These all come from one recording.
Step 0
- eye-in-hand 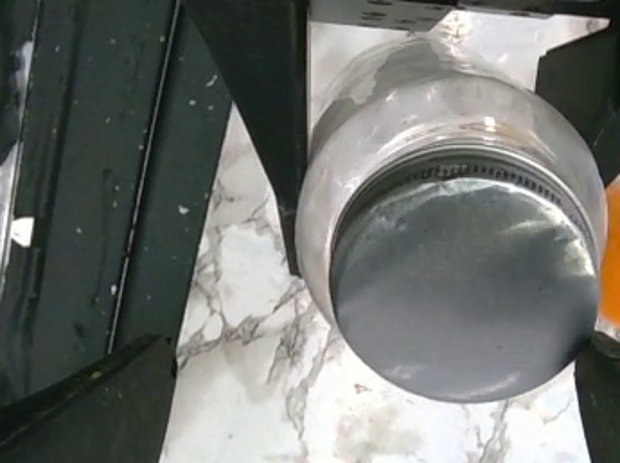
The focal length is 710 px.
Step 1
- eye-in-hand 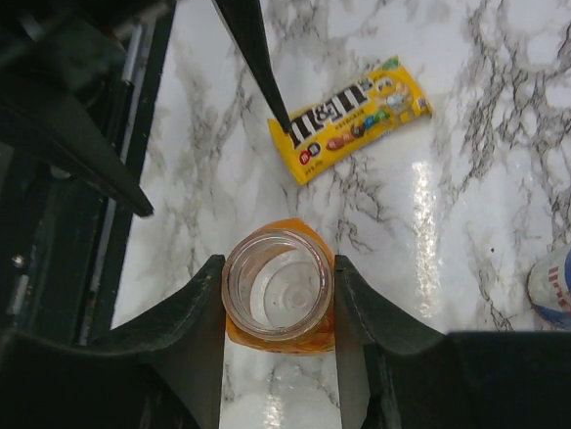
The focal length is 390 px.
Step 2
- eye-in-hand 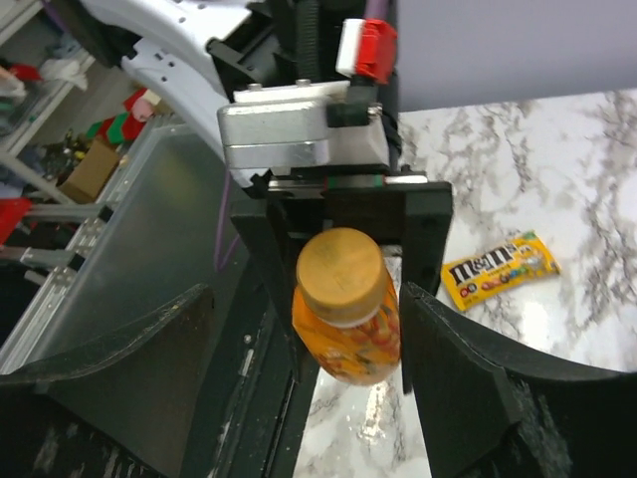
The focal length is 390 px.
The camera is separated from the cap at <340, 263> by 17 cm.
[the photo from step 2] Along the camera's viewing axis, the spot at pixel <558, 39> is 56 cm out.
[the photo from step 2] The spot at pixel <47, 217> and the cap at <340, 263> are 96 cm apart.
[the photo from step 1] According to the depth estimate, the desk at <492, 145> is 29 cm from the camera.
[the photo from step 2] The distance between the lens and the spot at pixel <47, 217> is 88 cm.
